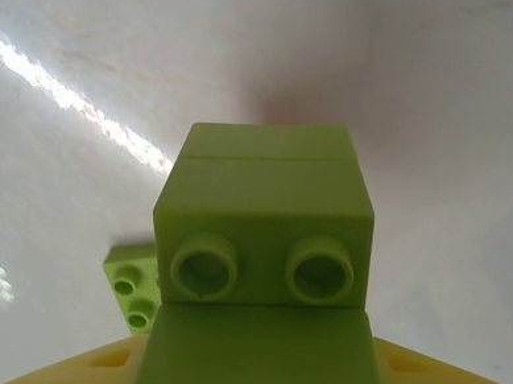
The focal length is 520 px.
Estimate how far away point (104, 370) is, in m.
0.076
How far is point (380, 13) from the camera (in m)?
0.145
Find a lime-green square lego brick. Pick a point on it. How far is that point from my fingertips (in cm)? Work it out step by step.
Where the fingertips would meet: pixel (258, 361), depth ~ 9.4 cm
Lime-green square lego brick: pixel (210, 139), depth ~ 10.4 cm
Forward = object depth - fingertip depth = 10.4 - 9.4 = 1.0 cm
Right of the fingertips ~ -0.9 cm
Down from the fingertips ~ -4.1 cm
Distance = sqrt(forward**2 + right**2 + down**2) = sqrt(1.0**2 + (-0.9)**2 + (-4.1)**2) = 4.3 cm
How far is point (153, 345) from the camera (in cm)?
7.3
